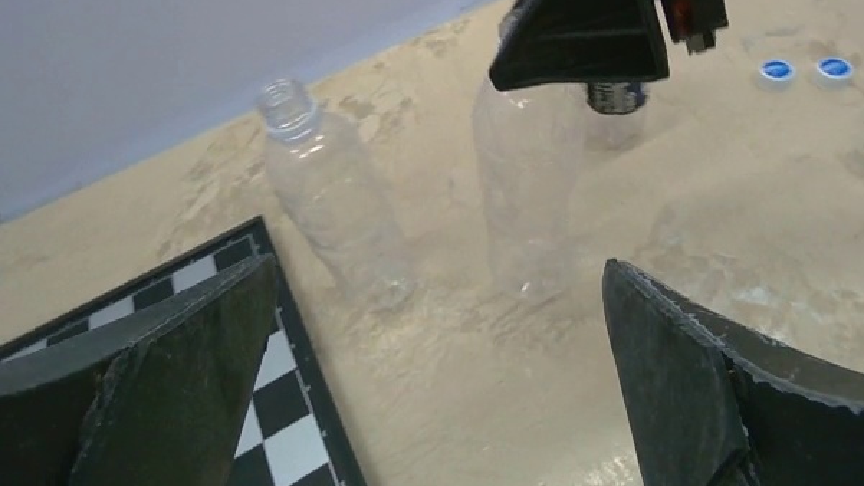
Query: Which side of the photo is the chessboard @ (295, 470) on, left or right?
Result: left
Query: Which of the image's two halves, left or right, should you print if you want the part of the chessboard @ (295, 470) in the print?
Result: left
